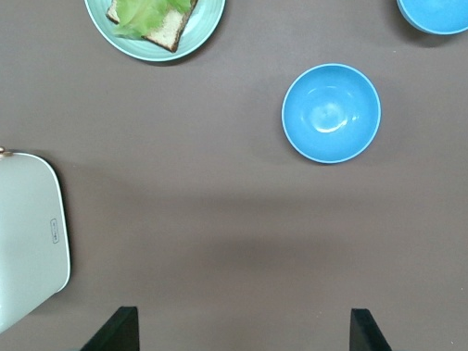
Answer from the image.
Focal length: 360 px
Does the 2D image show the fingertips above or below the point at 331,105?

Below.

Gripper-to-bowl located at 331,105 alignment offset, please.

4.0 in right and 5.5 in up.

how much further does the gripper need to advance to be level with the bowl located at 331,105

About 14.7 in.

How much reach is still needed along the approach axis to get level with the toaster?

About 11.3 in.

